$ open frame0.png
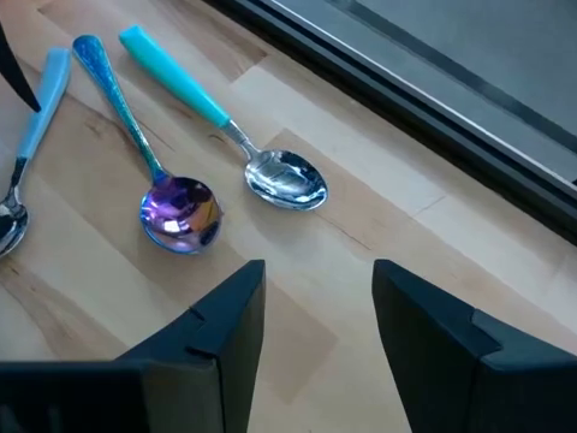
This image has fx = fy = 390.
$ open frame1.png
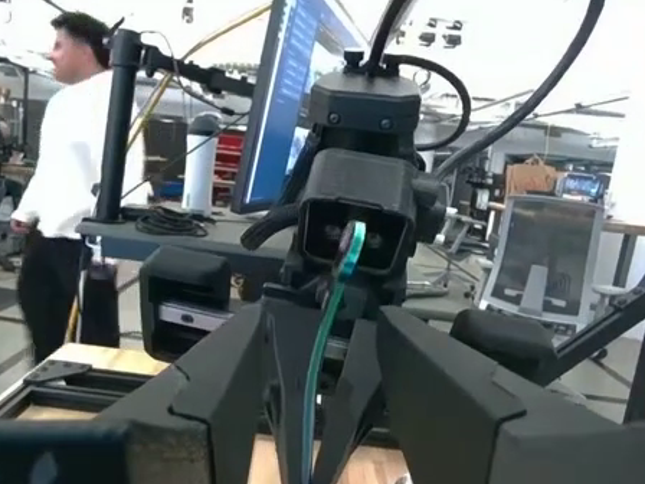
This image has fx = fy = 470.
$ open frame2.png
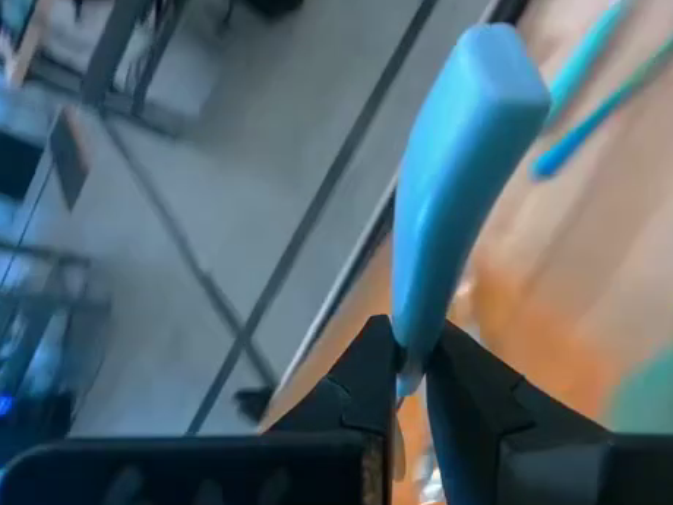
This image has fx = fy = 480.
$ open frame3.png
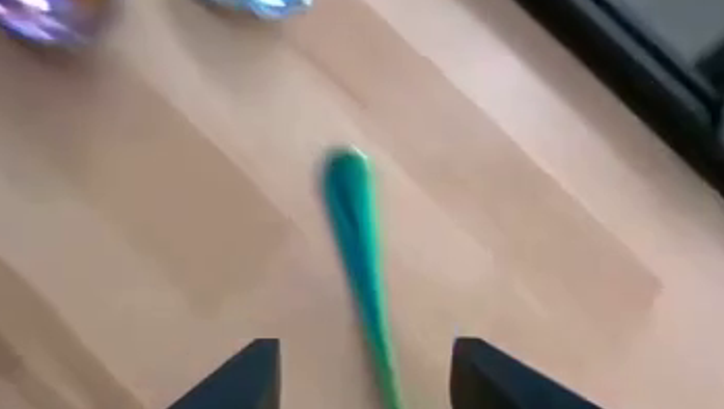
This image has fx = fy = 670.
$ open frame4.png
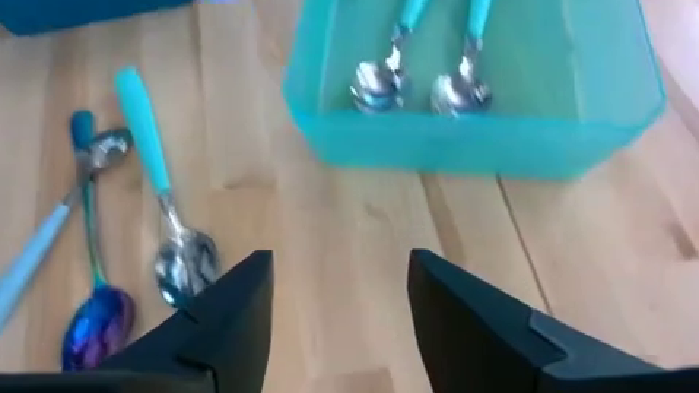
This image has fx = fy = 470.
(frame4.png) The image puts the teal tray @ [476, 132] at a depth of 24.5 cm.
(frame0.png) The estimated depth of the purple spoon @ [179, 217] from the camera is 20.6 cm.
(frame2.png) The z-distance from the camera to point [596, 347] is 30.8 cm.
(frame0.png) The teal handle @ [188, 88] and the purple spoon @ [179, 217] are 10.6 cm apart.
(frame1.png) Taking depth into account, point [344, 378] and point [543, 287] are 266.0 cm apart.
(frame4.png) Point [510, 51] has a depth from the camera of 33.5 cm.
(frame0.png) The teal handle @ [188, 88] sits 26.5 cm from the camera.
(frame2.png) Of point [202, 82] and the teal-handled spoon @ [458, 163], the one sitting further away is point [202, 82].
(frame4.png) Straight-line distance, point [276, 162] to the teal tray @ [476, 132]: 12.6 cm.
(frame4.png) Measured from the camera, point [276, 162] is 30.4 cm away.
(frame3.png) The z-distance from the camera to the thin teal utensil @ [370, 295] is 22.1 cm.
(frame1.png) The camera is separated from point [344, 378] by 18.9 cm.
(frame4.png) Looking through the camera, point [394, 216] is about 28.4 cm away.
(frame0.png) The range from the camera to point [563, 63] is 149.3 cm.
